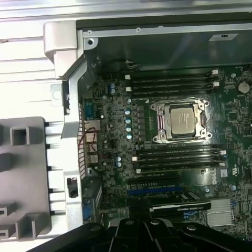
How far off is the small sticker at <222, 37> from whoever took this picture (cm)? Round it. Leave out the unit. 25
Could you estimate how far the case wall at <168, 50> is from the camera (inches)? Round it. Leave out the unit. 11
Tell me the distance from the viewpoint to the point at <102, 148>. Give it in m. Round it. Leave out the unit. 0.35
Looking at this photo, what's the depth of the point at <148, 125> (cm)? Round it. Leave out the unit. 36
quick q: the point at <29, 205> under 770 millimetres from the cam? Yes.
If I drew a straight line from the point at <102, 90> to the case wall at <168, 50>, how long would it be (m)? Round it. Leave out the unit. 0.13
